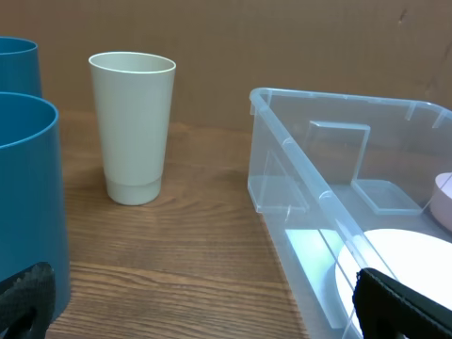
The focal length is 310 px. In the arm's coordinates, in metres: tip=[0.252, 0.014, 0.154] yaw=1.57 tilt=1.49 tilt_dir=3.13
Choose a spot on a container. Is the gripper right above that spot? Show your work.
Container: pixel (353, 152)
Spot straight below the gripper: below the image
Gap right in the image ~ 0.225 m
Gap up in the image ~ 0.329 m
Image right, in the arm's axes = (cos(yaw), sin(yaw)) = (cos(1.57), sin(1.57)) = (0.001, 1.000)
Image up, in the arm's axes = (-sin(yaw), cos(yaw)) = (-1.000, 0.001)
Move = gap right * image right + gap up * image up = 0.225 * (0.001, 1.000) + 0.329 * (-1.000, 0.001) = (-0.329, 0.225) m
Goal = tip + move = (0.252, 0.014) + (-0.329, 0.225) = (-0.077, 0.239) m
Distance to move = sqrt((-0.329)**2 + 0.225**2) = 0.399 m
Lined up (within 0.02 m)? 0.399 >= 0.02, so no
